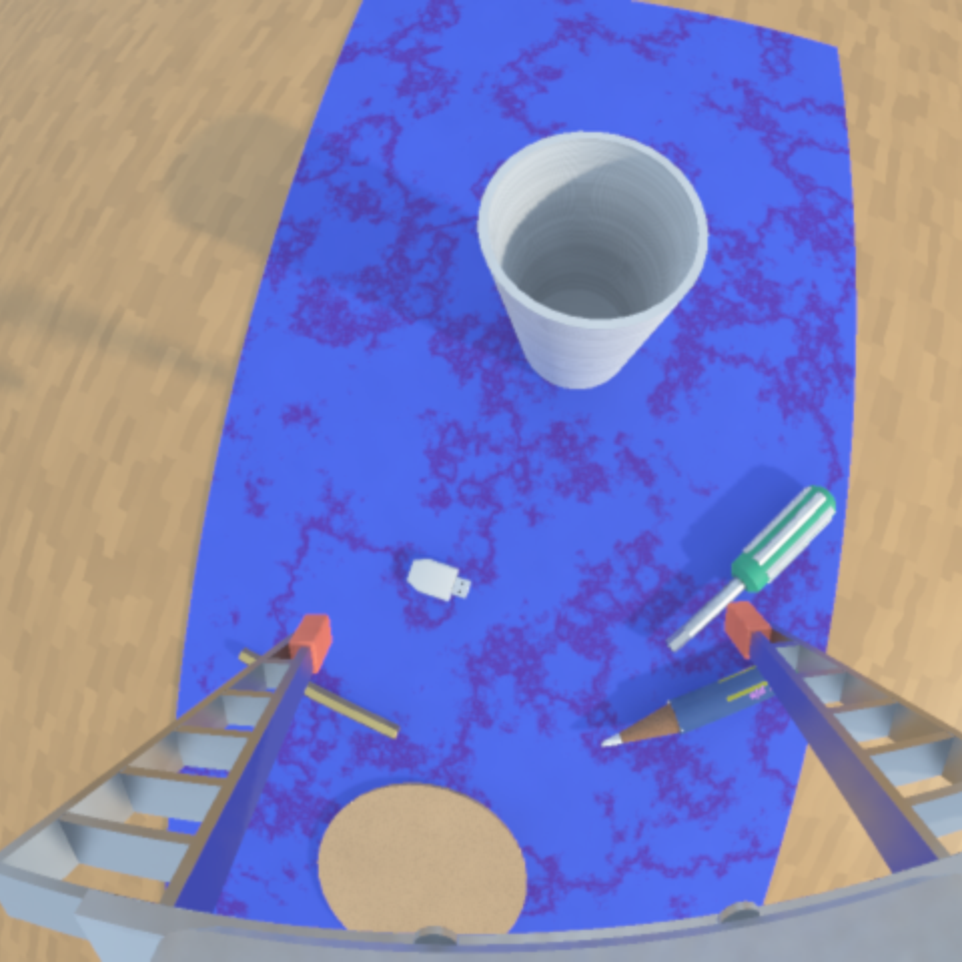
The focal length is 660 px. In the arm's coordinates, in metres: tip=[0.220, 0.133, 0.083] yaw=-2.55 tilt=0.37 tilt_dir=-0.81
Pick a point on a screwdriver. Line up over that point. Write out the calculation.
Screwdriver: pixel (766, 556)
Where the gripper would land: (533, 600)
Offset right in the picture: about 0.102 m
Offset up in the picture: about 0.015 m
Picture right, in the arm's axes = (cos(yaw), sin(yaw)) = (cos(-2.55), sin(-2.55)) = (-0.830, -0.558)
Picture up, in the arm's axes = (-sin(yaw), cos(yaw)) = (0.558, -0.830)
Move = offset right * picture right + offset up * picture up = 0.102 * (-0.830, -0.558) + 0.015 * (0.558, -0.830) = (-0.076, -0.069) m
New position = tip + move = (0.220, 0.133) + (-0.076, -0.069) = (0.144, 0.064) m
Distance to move = sqrt((-0.076)^2 + (-0.069)^2) = 0.103 m
Lined up before the move (within 0.02 m)? 0.103 >= 0.02, so no
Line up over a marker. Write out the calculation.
Marker: pixel (700, 708)
Where the gripper would land: (533, 600)
Offset right in the picture: about 0.071 m
Offset up in the picture: about -0.050 m
Picture right, in the arm's axes = (cos(yaw), sin(yaw)) = (cos(-2.55), sin(-2.55)) = (-0.830, -0.558)
Picture up, in the arm's axes = (-sin(yaw), cos(yaw)) = (0.558, -0.830)
Move = offset right * picture right + offset up * picture up = 0.071 * (-0.830, -0.558) + (-0.050) * (0.558, -0.830) = (-0.087, 0.002) m
New position = tip + move = (0.220, 0.133) + (-0.087, 0.002) = (0.133, 0.135) m
Distance to move = sqrt((-0.087)^2 + 0.002^2) = 0.087 m
Lined up before the move (within 0.02 m)? 0.087 >= 0.02, so no
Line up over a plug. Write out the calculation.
Plug: pixel (437, 580)
Where the gripper would land: (533, 600)
Offset right in the picture: about -0.042 m
Offset up in the picture: about 0.010 m
Picture right, in the arm's axes = (cos(yaw), sin(yaw)) = (cos(-2.55), sin(-2.55)) = (-0.830, -0.558)
Picture up, in the arm's axes = (-sin(yaw), cos(yaw)) = (0.558, -0.830)
Move = offset right * picture right + offset up * picture up = -0.042 * (-0.830, -0.558) + 0.010 * (0.558, -0.830) = (0.040, 0.015) m
New position = tip + move = (0.220, 0.133) + (0.040, 0.015) = (0.260, 0.148) m
Distance to move = sqrt(0.040^2 + 0.015^2) = 0.043 m
Lined up before the move (within 0.02 m)? 0.043 >= 0.02, so no
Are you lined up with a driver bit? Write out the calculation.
Driver bit: pixel (339, 704)
Where the gripper would land: (533, 600)
Offset right in the picture: about -0.089 m
Offset up in the picture: about -0.046 m
Picture right, in the arm's axes = (cos(yaw), sin(yaw)) = (cos(-2.55), sin(-2.55)) = (-0.830, -0.558)
Picture up, in the arm's axes = (-sin(yaw), cos(yaw)) = (0.558, -0.830)
Move = offset right * picture right + offset up * picture up = -0.089 * (-0.830, -0.558) + (-0.046) * (0.558, -0.830) = (0.048, 0.088) m
New position = tip + move = (0.220, 0.133) + (0.048, 0.088) = (0.268, 0.221) m
Distance to move = sqrt(0.048^2 + 0.088^2) = 0.100 m
Lined up (within 0.02 m)? 0.100 >= 0.02, so no
